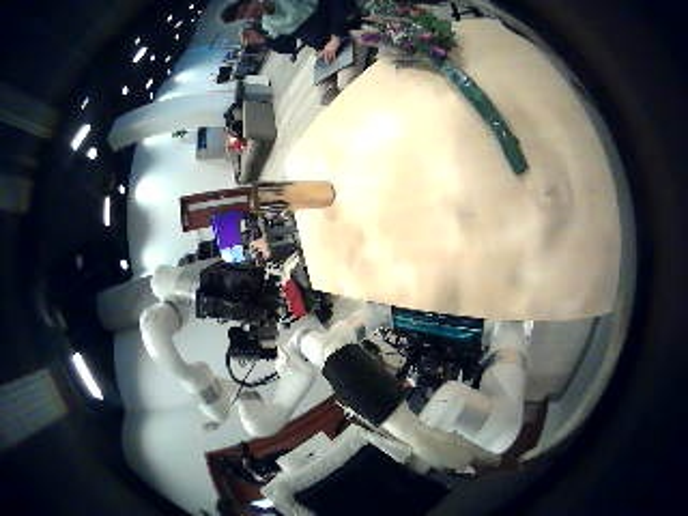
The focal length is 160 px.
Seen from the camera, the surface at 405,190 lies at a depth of 15.1in.
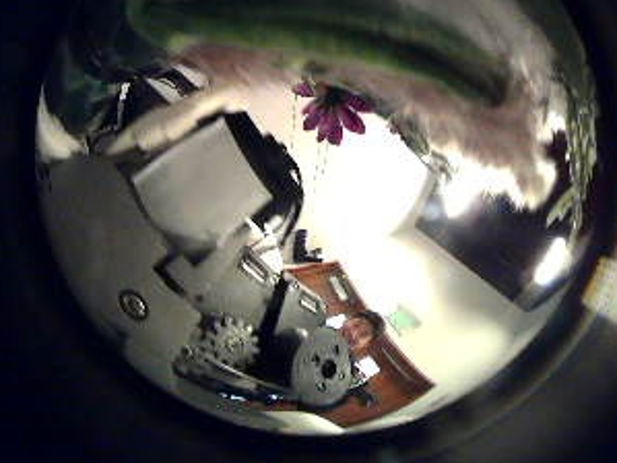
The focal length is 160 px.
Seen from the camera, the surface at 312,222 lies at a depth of 55.1in.
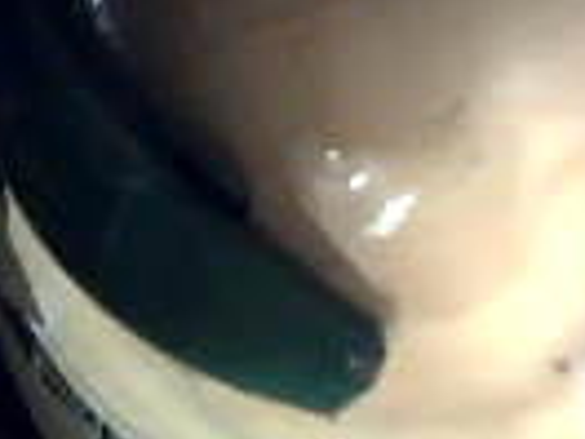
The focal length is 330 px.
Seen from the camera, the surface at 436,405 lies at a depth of 4.1in.
